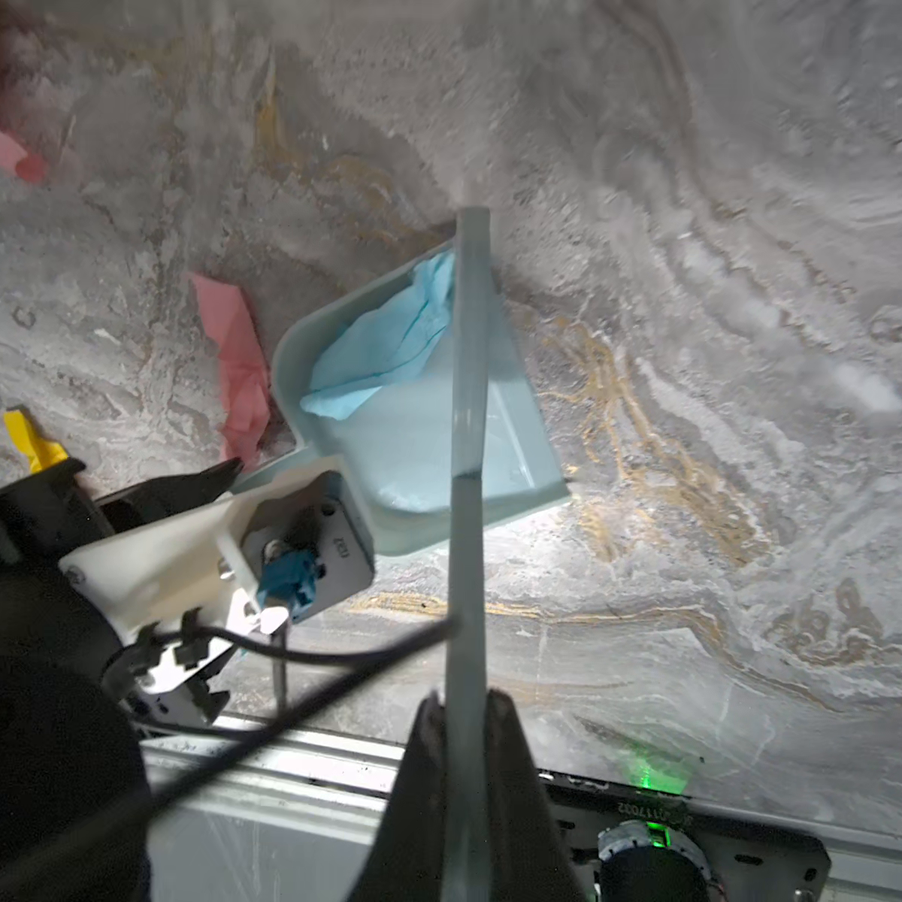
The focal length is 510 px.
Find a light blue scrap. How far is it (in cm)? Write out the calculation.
Location: (380, 352)
Endpoints: (363, 314), (418, 375)
Apparent span = √((418 - 363)² + (375 - 314)²) = 82 px
True span ≈ 3.8 cm
Depth = focal length · true span / apparent span = 510 · 3.8 / 82 = 23.6 cm
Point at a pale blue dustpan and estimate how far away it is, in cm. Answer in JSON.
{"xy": [391, 443], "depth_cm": 27.0}
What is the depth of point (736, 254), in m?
0.217
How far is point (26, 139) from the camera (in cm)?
25.3
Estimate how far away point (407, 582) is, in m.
0.295
